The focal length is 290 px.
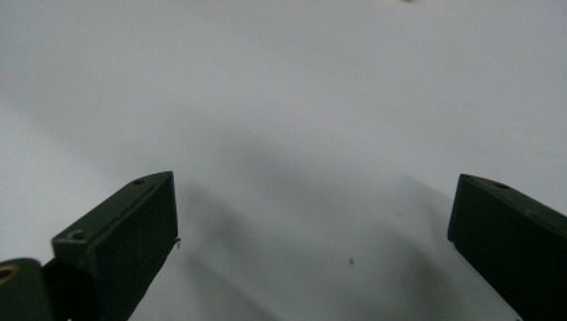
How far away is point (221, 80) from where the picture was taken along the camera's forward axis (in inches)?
6.34

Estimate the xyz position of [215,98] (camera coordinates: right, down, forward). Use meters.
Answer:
(-0.036, -0.033, 0.156)

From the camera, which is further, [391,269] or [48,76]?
[48,76]

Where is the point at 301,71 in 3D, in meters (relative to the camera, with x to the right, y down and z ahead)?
(0.010, -0.050, 0.164)

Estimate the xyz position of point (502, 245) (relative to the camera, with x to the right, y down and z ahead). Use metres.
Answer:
(0.056, 0.022, 0.074)

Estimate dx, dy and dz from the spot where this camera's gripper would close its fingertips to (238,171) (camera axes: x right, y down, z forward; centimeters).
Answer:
(-3.0, -0.1, 2.6)

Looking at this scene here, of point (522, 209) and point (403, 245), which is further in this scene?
point (403, 245)

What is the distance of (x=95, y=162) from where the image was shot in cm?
14.0

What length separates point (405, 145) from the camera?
0.472 ft

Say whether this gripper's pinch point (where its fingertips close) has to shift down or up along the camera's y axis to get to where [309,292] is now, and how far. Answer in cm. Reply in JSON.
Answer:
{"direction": "down", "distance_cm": 4.7}

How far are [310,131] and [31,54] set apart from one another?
0.552 ft

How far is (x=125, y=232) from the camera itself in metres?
0.07

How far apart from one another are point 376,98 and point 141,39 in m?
0.14

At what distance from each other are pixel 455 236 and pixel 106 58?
0.633 ft

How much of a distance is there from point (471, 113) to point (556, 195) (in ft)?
0.17

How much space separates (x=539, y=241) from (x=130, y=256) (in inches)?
3.65

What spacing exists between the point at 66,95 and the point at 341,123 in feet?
0.49

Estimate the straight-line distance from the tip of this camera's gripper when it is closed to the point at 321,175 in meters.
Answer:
0.03

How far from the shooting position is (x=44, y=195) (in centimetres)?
13.4

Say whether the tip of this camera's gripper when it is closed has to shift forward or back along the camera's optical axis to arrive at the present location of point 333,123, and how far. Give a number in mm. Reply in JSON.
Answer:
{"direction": "forward", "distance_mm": 37}

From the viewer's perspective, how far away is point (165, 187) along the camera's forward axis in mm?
84

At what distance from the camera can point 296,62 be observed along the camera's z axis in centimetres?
16.7

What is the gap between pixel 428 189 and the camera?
0.439 feet

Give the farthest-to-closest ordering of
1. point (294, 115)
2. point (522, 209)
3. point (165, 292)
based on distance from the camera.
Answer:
point (294, 115) > point (165, 292) > point (522, 209)

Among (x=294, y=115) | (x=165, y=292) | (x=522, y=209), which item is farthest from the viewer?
(x=294, y=115)

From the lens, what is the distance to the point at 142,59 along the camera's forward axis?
0.547ft
